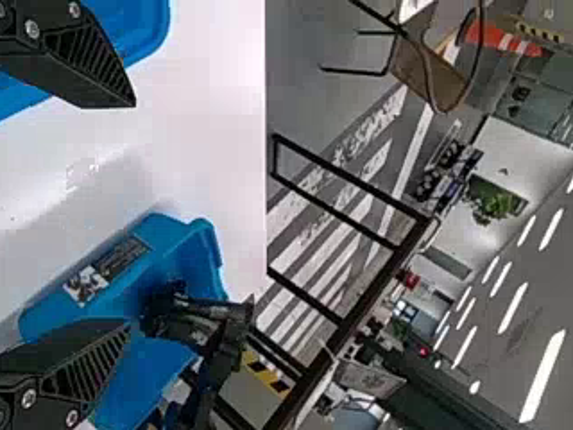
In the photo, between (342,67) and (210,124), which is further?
(342,67)

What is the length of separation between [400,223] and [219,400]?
5.58m

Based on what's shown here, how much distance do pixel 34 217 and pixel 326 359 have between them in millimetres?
1203

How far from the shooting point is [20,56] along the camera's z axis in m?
0.11

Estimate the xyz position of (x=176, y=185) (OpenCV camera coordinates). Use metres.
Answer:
(-0.138, -0.037, 0.482)

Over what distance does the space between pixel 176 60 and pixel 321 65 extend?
197.9 cm

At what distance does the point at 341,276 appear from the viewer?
5.71 m

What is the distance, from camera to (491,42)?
4.13 meters

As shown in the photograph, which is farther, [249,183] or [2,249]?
[249,183]

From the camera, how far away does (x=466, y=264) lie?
857.0 cm

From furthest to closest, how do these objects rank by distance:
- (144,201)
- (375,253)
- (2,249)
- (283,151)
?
1. (375,253)
2. (283,151)
3. (144,201)
4. (2,249)

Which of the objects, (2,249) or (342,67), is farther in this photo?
(342,67)

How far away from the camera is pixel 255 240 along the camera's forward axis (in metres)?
0.78

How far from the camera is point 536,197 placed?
8.26 metres

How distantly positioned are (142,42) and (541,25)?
802.1cm

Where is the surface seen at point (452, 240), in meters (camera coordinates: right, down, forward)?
(3.654, 0.575, 8.681)

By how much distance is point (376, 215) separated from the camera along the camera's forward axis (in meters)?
5.55

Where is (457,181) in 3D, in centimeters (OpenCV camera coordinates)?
(345.5, -67.4, 794.5)

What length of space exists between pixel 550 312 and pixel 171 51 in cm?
616.6

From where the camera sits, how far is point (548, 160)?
820.9cm

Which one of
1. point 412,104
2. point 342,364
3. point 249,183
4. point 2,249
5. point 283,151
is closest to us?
point 2,249

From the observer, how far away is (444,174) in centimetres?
789.6

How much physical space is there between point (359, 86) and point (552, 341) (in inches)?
155.80
